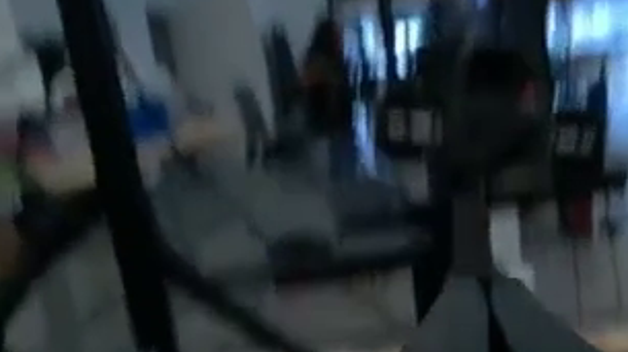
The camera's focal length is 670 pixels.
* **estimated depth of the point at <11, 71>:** 86.3 in
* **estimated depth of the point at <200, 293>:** 28.2 in
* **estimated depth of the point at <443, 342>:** 3.1 in
